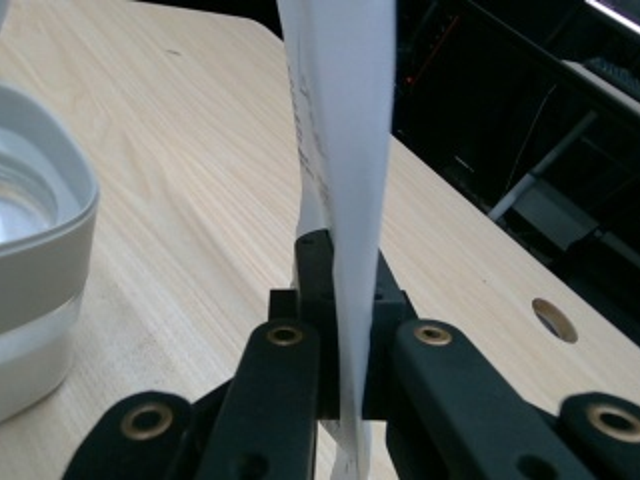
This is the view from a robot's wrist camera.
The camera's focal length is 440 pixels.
need distance point column 435, row 61 to point column 635, row 81
(a) 1.282 metres
(b) 0.420 metres
(c) 0.734 metres
(c)
distance from camera to point column 631, row 117?
(a) 0.094 metres
(b) 0.959 metres
(c) 0.203 metres
(d) 0.442 metres
(b)
Report the point-to-point distance between point column 549, row 379 and point column 201, row 175.
(a) 0.157 metres
(b) 1.214 metres
(c) 0.310 metres
(d) 0.614 metres
(c)
